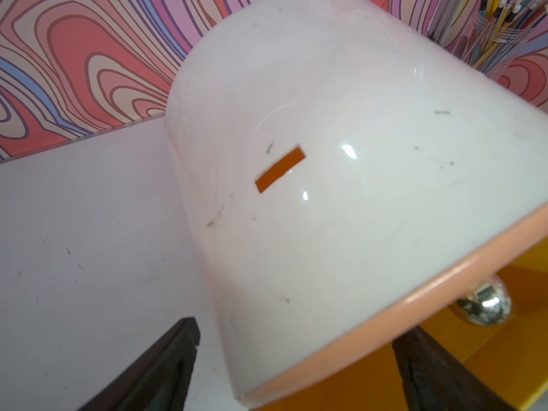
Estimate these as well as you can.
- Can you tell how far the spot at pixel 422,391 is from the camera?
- 7.6 centimetres.
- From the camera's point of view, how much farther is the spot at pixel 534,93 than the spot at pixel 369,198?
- 34.9 centimetres.
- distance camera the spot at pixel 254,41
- 13.3 centimetres.
